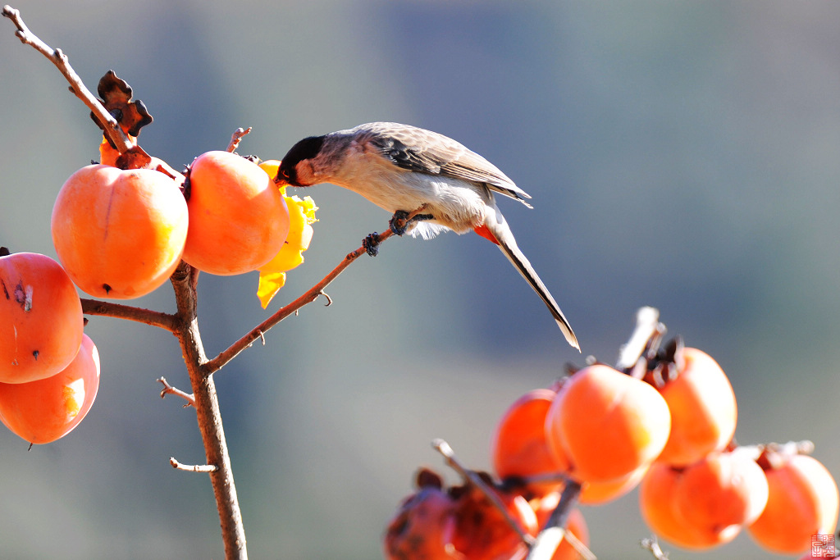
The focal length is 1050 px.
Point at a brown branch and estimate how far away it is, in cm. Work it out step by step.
Position in the image: (285, 311)
Opposite edges: (205, 372), (390, 231)
Size in the image = sqrt((390 - 205)**2 + (372 - 231)**2) = 233 px
True size ~ 11.6 cm
Depth = focal length * true size / size in the image = 1050 * 11.6 / 233 = 52.3 cm
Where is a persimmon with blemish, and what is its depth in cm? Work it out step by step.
Position in the image: (118, 230)
Opposite edges: (51, 221), (185, 239)
Size in the image = sqrt((185 - 51)**2 + (239 - 221)**2) = 135 px
True size ~ 6.3 cm
Depth = focal length * true size / size in the image = 1050 * 6.3 / 135 = 49.0 cm
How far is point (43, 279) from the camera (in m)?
0.50
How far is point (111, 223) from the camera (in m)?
0.49
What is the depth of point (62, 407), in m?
0.51
